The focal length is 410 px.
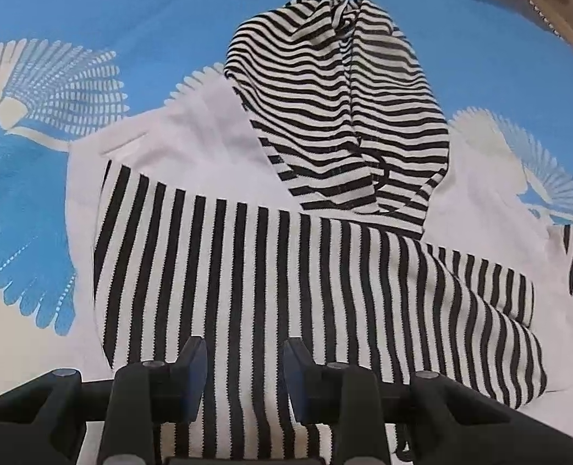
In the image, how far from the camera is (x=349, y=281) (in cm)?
30.3

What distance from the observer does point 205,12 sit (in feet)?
1.463

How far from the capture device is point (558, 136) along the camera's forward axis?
561mm

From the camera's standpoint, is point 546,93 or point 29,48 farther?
point 546,93

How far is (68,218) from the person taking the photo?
255mm

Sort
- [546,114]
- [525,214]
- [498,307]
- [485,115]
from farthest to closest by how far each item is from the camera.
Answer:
1. [546,114]
2. [485,115]
3. [525,214]
4. [498,307]

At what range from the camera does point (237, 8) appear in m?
0.469

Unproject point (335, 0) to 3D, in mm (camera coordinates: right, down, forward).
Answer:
(66, -285, 443)

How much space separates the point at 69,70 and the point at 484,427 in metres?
0.422

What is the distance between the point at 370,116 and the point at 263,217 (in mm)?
179

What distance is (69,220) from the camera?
0.254 metres

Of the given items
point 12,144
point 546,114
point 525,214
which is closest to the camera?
point 12,144

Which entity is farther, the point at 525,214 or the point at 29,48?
the point at 525,214

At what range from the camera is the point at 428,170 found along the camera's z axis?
378 mm

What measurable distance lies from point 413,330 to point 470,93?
39.6cm

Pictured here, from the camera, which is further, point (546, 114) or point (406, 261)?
point (546, 114)

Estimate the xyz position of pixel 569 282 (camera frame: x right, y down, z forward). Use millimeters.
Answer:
(327, 53, 383)

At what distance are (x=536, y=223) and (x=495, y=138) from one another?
0.130m

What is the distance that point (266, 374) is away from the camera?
24.8cm

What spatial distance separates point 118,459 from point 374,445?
0.045 meters

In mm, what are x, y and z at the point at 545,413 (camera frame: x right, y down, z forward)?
(238, 157, 286)

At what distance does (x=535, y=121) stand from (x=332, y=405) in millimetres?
649

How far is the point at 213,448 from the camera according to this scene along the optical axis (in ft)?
0.701
